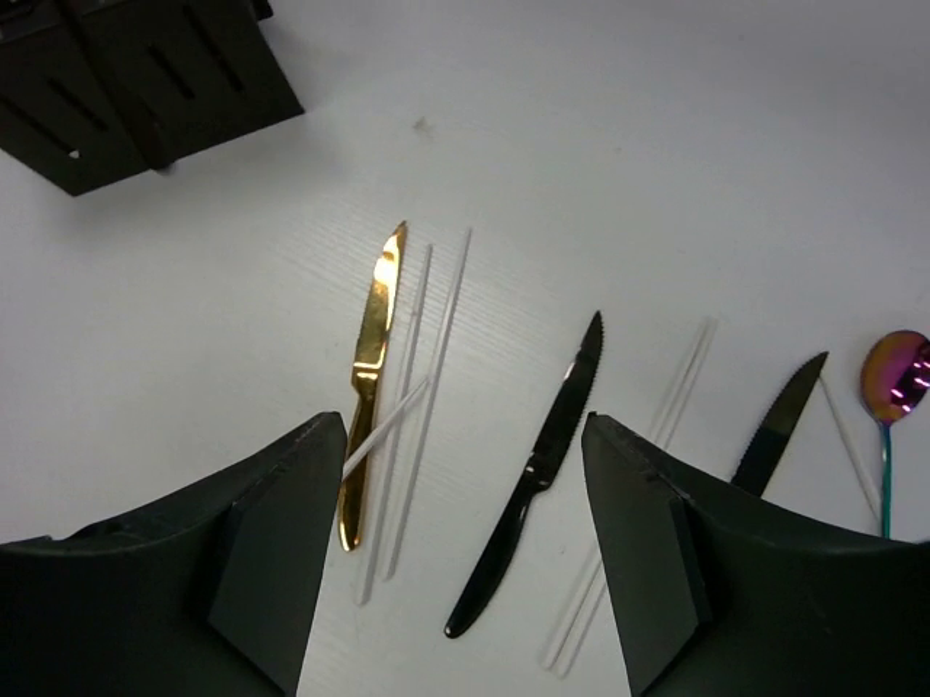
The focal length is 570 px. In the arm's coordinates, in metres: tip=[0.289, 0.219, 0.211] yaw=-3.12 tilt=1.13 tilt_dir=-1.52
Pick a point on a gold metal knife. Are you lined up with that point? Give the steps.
Gold metal knife: at (371, 363)
Where the gripper would land if lowered vertically: (491, 472)
Gap right in the image ≈ -0.077 m
Gap up in the image ≈ 0.070 m
Image right, in the arm's axes = (cos(yaw), sin(yaw)) = (cos(-3.12), sin(-3.12)) = (-1.000, -0.022)
Image up, in the arm's axes = (-sin(yaw), cos(yaw)) = (0.022, -1.000)
Move = gap right · image right + gap up · image up = -0.077 · (-1.000, -0.022) + 0.070 · (0.022, -1.000) = (0.079, -0.068) m
Target = tip + move = (0.289, 0.219) + (0.079, -0.068) = (0.368, 0.151) m
Distance to move = √(0.079² + (-0.068)²) = 0.104 m
Lined up (within 0.02 m)? 0.104 ≥ 0.02, so no
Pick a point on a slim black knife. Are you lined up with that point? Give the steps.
Slim black knife: at (531, 479)
Where the gripper would land if lowered vertically: (491, 472)
Gap right in the image ≈ 0.024 m
Gap up in the image ≈ -0.005 m
Image right, in the arm's axes = (cos(yaw), sin(yaw)) = (cos(-3.12), sin(-3.12)) = (-1.000, -0.022)
Image up, in the arm's axes = (-sin(yaw), cos(yaw)) = (0.022, -1.000)
Move = gap right · image right + gap up · image up = 0.024 · (-1.000, -0.022) + (-0.005) · (0.022, -1.000) = (-0.024, 0.004) m
Target = tip + move = (0.289, 0.219) + (-0.024, 0.004) = (0.265, 0.223) m
Distance to move = √((-0.024)² + 0.004²) = 0.024 m
Lined up (within 0.02 m)? 0.024 ≥ 0.02, so no
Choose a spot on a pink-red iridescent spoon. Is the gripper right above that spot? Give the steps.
Pink-red iridescent spoon: at (898, 375)
Where the gripper would land if lowered vertically: (491, 472)
Gap right in the image ≈ 0.235 m
Gap up in the image ≈ 0.051 m
Image right, in the arm's axes = (cos(yaw), sin(yaw)) = (cos(-3.12), sin(-3.12)) = (-1.000, -0.022)
Image up, in the arm's axes = (-sin(yaw), cos(yaw)) = (0.022, -1.000)
Move = gap right · image right + gap up · image up = 0.235 · (-1.000, -0.022) + 0.051 · (0.022, -1.000) = (-0.234, -0.056) m
Target = tip + move = (0.289, 0.219) + (-0.234, -0.056) = (0.055, 0.163) m
Distance to move = √((-0.234)² + (-0.056)²) = 0.241 m
Lined up (within 0.02 m)? 0.241 ≥ 0.02, so no
